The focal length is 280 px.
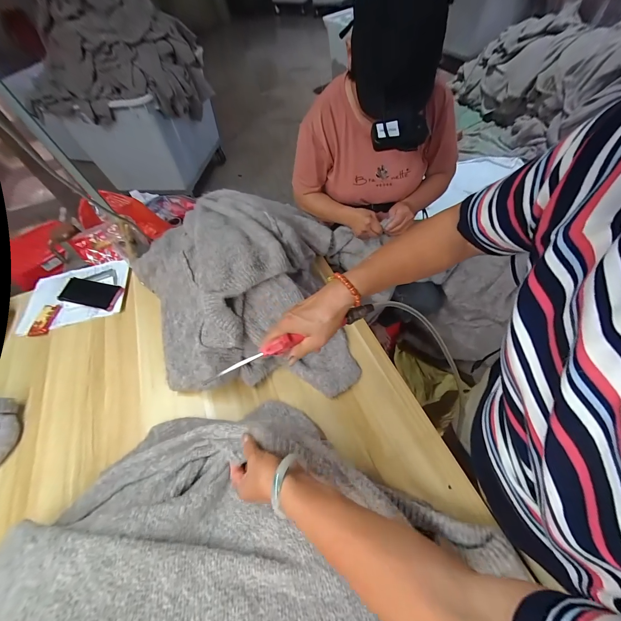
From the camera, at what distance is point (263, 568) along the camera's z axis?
351 millimetres

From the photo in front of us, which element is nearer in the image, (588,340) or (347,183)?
(588,340)

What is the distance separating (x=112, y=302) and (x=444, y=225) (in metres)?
0.83

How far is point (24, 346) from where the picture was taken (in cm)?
71.5

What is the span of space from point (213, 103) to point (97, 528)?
229.1 centimetres

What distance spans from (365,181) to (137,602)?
2.938 feet

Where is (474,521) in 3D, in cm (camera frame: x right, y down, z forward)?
(27.2, 34.8, 45.9)

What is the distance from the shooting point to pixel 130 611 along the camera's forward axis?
1.078ft

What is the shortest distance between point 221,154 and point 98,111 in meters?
0.96

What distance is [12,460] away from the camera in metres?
0.57

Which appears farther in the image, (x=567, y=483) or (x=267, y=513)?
(x=267, y=513)

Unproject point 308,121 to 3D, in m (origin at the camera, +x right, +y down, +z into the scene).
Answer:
(-0.006, -0.483, 0.709)

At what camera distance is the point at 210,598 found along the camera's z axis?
0.34 meters

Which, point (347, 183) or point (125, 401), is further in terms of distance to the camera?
point (347, 183)

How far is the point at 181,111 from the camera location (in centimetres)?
167.3

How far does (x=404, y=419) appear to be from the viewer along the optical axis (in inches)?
21.97

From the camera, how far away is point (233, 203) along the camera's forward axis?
68.0 centimetres

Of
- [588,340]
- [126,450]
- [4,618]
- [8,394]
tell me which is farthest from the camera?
[8,394]

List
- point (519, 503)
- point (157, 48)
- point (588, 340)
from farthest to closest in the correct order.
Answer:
point (157, 48) → point (519, 503) → point (588, 340)

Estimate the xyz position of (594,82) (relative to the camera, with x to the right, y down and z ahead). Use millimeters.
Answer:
(1786, -1434, 1750)

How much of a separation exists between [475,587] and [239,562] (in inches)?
11.03

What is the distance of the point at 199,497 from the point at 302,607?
188mm

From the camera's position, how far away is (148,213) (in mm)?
1012
